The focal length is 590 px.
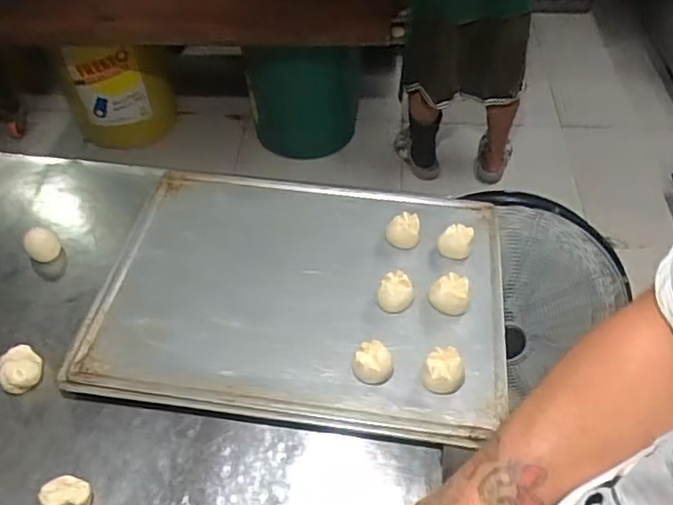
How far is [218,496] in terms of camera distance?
55.8cm

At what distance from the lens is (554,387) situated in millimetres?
407

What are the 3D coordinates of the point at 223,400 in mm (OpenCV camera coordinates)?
(-114, 149, 595)

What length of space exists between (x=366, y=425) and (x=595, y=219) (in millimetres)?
1690

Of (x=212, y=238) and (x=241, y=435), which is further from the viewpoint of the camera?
(x=212, y=238)

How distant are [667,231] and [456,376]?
1494 mm

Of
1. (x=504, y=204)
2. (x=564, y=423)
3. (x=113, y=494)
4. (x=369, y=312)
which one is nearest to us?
(x=564, y=423)

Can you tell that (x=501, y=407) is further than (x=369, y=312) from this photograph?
No

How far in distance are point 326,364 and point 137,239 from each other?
11.64 inches

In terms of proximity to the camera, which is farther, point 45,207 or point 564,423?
point 45,207

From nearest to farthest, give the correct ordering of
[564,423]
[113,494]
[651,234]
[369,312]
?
1. [564,423]
2. [113,494]
3. [369,312]
4. [651,234]

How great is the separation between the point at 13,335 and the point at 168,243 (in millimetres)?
201

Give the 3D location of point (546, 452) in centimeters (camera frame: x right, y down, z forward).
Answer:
(13.9, 13.2, 39.4)

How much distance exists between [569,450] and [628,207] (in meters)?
1.84

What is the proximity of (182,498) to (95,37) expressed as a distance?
1.46 meters

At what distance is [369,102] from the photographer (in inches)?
85.45

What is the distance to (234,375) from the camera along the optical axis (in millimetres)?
614

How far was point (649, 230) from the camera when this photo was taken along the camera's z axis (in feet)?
6.02

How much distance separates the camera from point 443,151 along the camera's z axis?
2.23 meters

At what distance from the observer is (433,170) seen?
201.3 centimetres

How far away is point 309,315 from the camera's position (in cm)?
67.6

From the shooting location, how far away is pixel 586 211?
2.04 metres

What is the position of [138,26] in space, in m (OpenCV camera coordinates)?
(-0.521, -0.594, 1.551)
